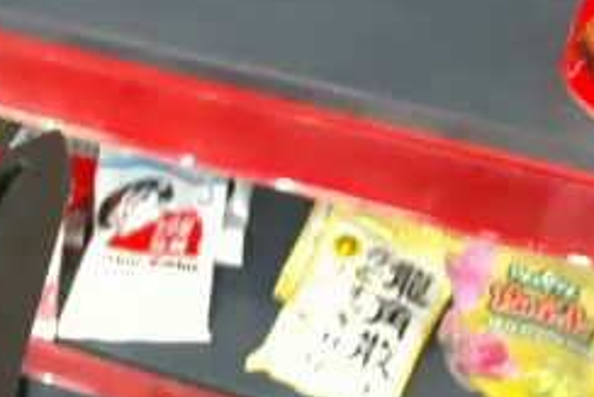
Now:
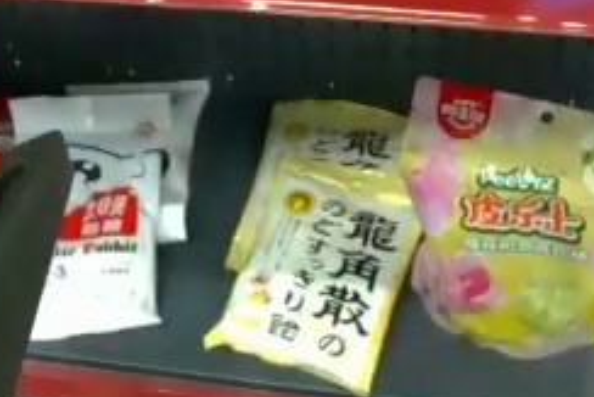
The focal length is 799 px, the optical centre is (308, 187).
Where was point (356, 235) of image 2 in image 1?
[394, 285]
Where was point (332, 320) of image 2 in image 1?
[361, 362]
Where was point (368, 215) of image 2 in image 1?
[407, 267]
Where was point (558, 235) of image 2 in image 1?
[573, 332]
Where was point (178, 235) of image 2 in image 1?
[235, 260]
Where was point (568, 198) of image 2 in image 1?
[586, 306]
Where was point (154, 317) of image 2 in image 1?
[205, 335]
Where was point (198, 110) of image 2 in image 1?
hidden
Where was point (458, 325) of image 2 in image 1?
[474, 384]
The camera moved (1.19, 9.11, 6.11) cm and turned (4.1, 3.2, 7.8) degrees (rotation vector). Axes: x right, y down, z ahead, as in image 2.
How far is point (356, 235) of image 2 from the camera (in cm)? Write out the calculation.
In image 1: (394, 285)
Lens distortion: small
Corrected for the turn = (394, 285) rotated by (-4.1, -3.2, -7.8) degrees = (366, 333)
Disparity in y = 333 − 235 = 98 px
Pixels from centre = 333 − 187 = 146 px
Depth = (focal length × move down − pixels from centre × move ahead) / disparity = (799 × 9.11 − 146 × 6.11) / 98 = (7278.89 − 892.06) / 98 = 6386.83 / 98 = 65.2 cm
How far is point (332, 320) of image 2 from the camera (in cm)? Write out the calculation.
In image 1: (361, 362)
Lens distortion: small
Corrected for the turn = (361, 362) rotated by (-4.1, -3.2, -7.8) degrees = (344, 416)
Disparity in y = 416 − 320 = 96 px
Pixels from centre = 416 − 187 = 229 px
Depth = (focal length × move down − pixels from centre × move ahead) / disparity = (799 × 9.11 − 229 × 6.11) / 96 = (7278.89 − 1399.19) / 96 = 5879.7 / 96 = 61.2 cm
